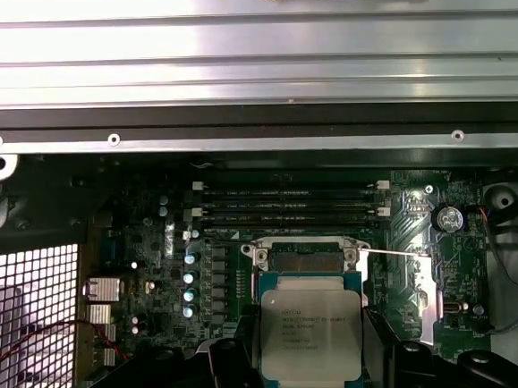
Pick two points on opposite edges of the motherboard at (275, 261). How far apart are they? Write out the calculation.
Real size ≈ 30.4 cm
Endpoints: (99, 258), (485, 266)
Apparent size = √((485 - 99)² + (266 - 258)²) = 386 px
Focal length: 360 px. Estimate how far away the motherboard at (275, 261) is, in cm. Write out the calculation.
Distance = focal length · real size / apparent size = 360 · 30.4 / 386 = 28.4 cm
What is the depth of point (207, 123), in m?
0.141
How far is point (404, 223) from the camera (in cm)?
28.2
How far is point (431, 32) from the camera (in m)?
0.314
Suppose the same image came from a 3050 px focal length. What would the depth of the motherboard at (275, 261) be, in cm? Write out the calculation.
Distance = focal length · real size / apparent size = 3050 · 30.4 / 386 = 240.2 cm
